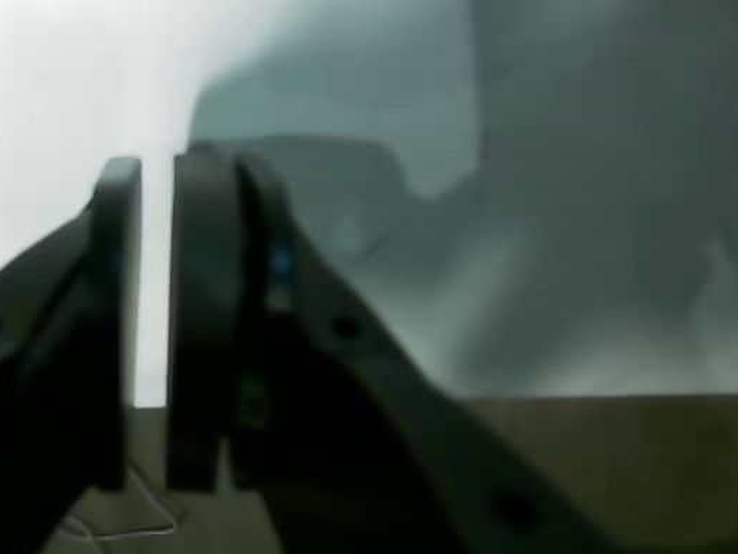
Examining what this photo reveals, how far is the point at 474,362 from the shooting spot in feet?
0.570

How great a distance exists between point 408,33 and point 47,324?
0.270 feet

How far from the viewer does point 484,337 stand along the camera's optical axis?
17.0cm

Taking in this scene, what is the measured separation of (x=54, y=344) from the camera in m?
0.081

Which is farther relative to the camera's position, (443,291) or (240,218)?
(443,291)

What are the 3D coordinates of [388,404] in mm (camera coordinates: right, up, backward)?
(1, -12, -78)

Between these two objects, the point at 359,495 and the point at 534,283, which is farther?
the point at 534,283

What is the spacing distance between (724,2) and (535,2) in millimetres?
28

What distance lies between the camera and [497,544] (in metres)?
0.066

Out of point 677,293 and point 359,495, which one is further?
point 677,293

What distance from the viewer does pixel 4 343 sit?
0.076 metres

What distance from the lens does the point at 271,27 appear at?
0.438 feet

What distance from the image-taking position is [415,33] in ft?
0.444

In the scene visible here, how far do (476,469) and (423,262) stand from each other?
8.9cm

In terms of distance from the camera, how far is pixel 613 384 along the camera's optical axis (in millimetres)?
177

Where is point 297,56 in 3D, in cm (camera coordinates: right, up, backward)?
(-1.3, 3.9, -13.6)

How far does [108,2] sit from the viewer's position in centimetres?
12.9

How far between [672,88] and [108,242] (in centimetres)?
10.0

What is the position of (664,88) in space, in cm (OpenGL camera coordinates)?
(4.8, 3.2, -14.3)

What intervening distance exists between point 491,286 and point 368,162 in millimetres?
36
